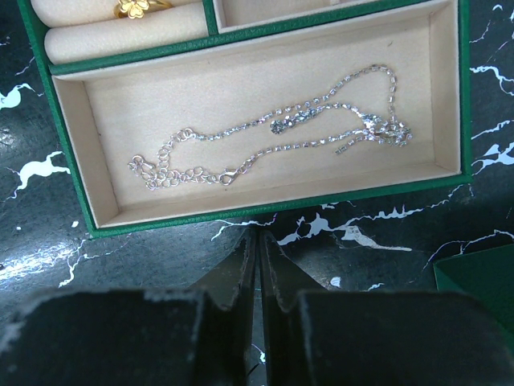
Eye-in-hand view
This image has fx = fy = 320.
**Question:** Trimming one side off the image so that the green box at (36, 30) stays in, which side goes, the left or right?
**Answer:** right

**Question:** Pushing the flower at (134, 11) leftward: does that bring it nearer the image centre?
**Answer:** no

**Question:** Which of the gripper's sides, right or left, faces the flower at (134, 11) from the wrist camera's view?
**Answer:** left

